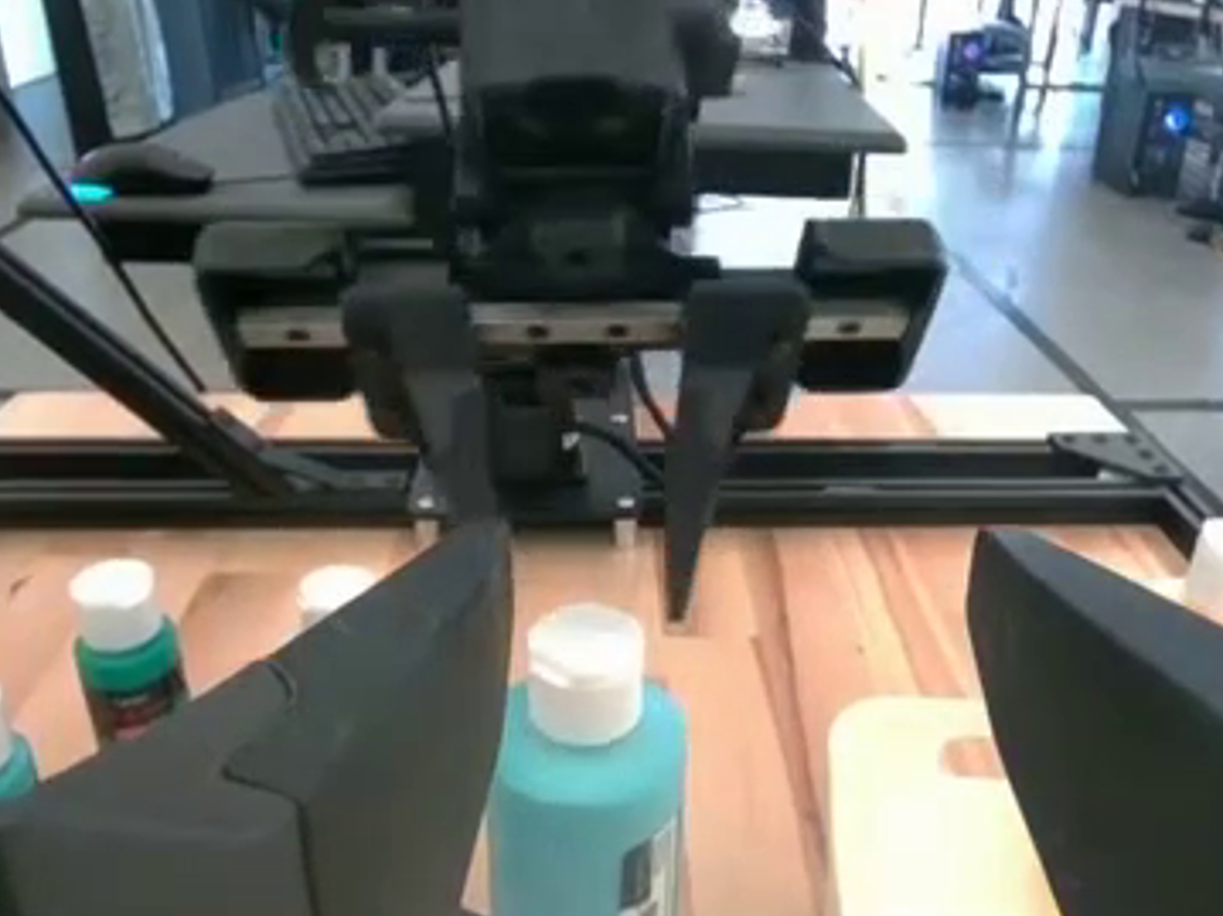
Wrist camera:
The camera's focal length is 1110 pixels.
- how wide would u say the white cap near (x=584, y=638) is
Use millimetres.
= 25
